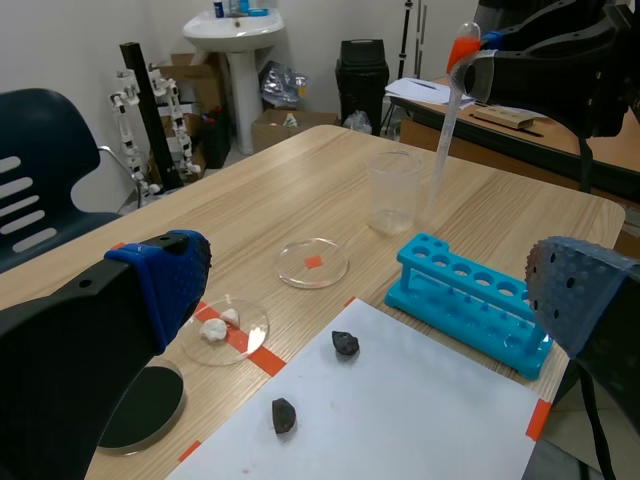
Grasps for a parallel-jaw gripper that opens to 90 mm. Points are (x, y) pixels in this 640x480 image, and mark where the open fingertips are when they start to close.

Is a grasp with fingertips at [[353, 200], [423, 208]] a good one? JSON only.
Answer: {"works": false, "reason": "misses"}

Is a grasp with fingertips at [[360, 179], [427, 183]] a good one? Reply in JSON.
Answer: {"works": true}

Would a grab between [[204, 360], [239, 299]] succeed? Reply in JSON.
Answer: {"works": true}

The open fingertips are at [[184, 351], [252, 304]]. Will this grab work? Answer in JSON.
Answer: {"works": true}

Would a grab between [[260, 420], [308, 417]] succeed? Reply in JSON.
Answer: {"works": true}

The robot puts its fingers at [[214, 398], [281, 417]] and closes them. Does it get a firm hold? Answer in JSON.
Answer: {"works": false, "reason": "finger_hits_object"}

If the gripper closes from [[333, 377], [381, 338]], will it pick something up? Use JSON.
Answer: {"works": false, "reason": "slips"}

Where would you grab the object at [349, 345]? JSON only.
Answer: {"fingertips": [[325, 368], [360, 327]]}

